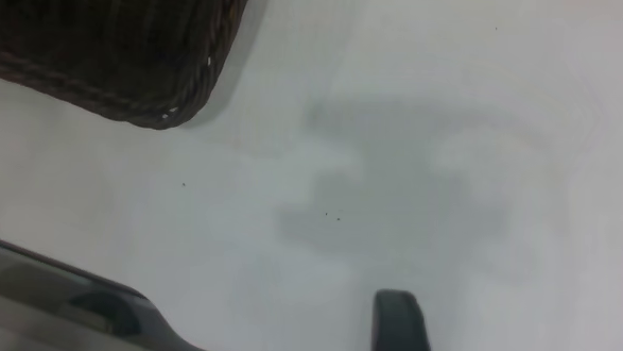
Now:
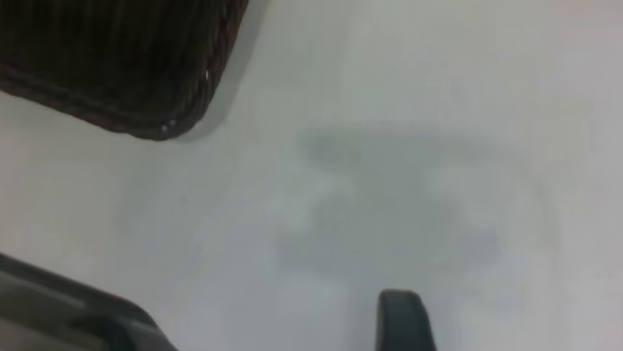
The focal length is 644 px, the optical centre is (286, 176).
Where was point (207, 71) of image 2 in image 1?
[209, 58]
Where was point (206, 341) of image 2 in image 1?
[208, 329]
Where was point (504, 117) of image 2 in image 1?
[515, 104]
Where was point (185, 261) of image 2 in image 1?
[187, 248]
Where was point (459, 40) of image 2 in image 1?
[469, 24]
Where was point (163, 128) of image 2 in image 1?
[164, 116]
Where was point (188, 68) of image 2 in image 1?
[189, 54]
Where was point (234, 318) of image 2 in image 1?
[236, 306]
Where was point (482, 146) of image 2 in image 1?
[491, 133]
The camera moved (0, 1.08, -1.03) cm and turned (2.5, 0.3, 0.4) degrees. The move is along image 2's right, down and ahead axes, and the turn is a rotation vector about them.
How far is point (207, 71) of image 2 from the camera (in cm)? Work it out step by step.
Same point in image 1: (209, 58)
Lens distortion: small
Corrected for the turn = (209, 58) rotated by (-2.5, -0.3, -0.4) degrees = (205, 87)
Disparity in y = 87 - 71 = 16 px
Pixels from centre = 87 - 176 = -89 px
Depth = (focal length * move down - pixels from centre * move ahead) / disparity = (644 * 1.08 - (-89) * (-1.03)) / 16 = (695.52 - 91.67) / 16 = 603.85 / 16 = 37.7 cm
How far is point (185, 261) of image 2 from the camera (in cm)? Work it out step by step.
Same point in image 1: (187, 248)
Lens distortion: small
Corrected for the turn = (187, 248) rotated by (-2.5, -0.3, -0.4) degrees = (184, 277)
Disparity in y = 277 - 261 = 16 px
Pixels from centre = 277 - 176 = 101 px
Depth = (focal length * move down - pixels from centre * move ahead) / disparity = (644 * 1.08 - 101 * (-1.03)) / 16 = (695.52 - (-104.03)) / 16 = 799.55 / 16 = 50.0 cm
